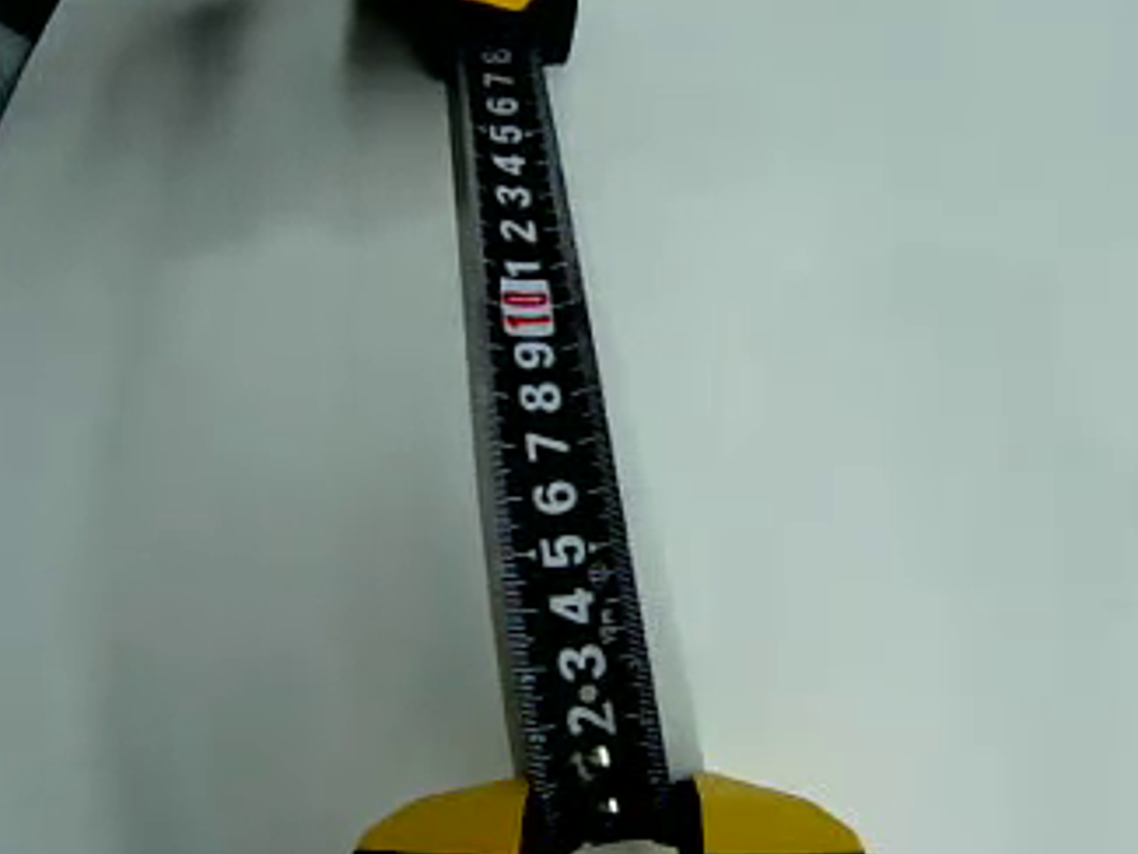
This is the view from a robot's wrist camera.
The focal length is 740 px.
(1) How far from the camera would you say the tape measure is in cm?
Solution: 11.4
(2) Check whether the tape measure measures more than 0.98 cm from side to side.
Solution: Yes
